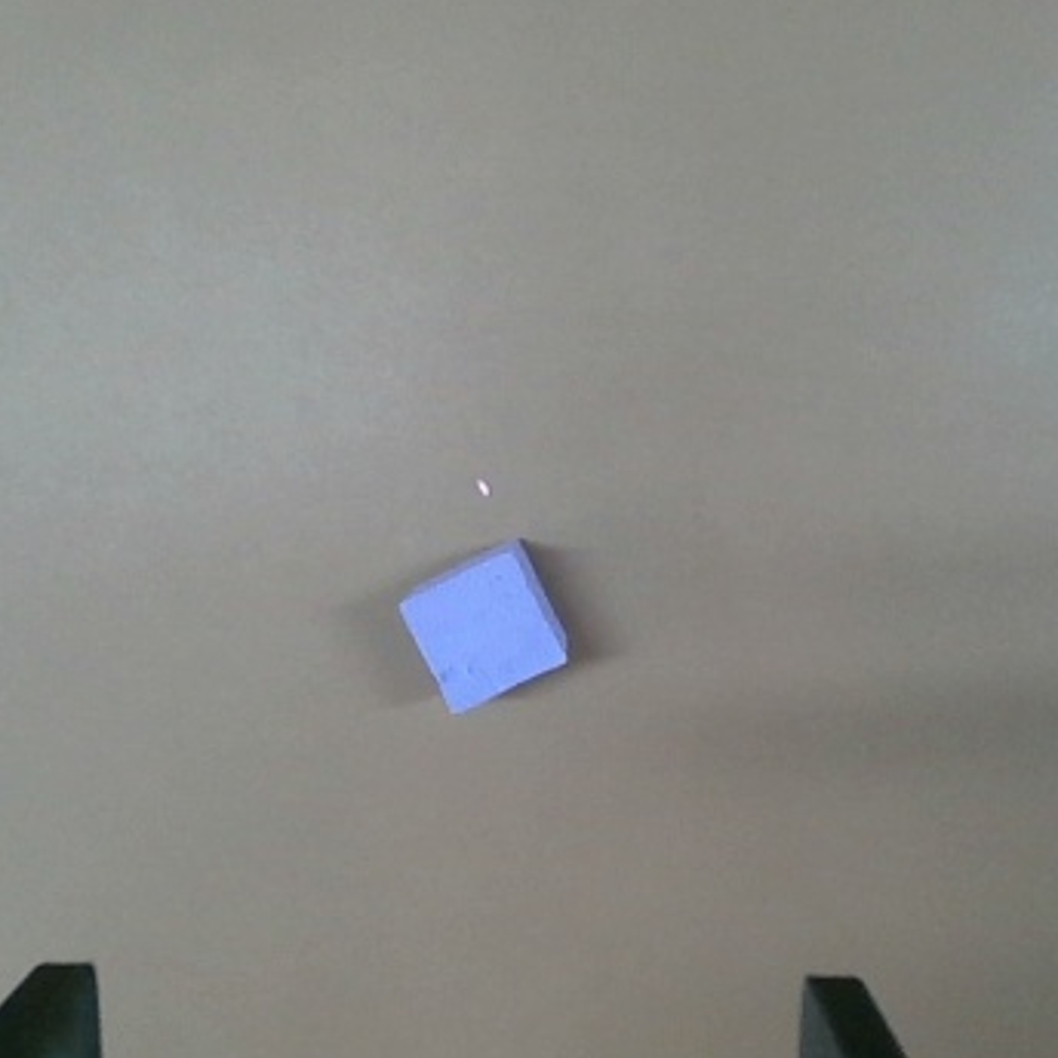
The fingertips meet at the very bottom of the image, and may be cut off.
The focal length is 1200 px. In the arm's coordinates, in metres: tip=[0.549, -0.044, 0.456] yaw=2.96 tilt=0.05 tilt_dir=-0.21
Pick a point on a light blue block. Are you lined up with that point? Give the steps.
Light blue block: at (487, 625)
Where the gripper would land: (545, 642)
Error right in the image ~ -0.028 m
Error up in the image ~ 0.008 m
Image right, in the arm's axes = (cos(yaw), sin(yaw)) = (cos(2.96), sin(2.96)) = (-0.984, 0.181)
Image up, in the arm's axes = (-sin(yaw), cos(yaw)) = (-0.181, -0.984)
Move = error right * image right + error up * image up = -0.028 * (-0.984, 0.181) + 0.008 * (-0.181, -0.984) = (0.026, -0.013) m
Goal = tip + move = (0.549, -0.044) + (0.026, -0.013) = (0.575, -0.057) m
Distance to move = sqrt(0.026**2 + (-0.013)**2) = 0.029 m
Lined up (within 0.02 m)? 0.029 >= 0.02, so no
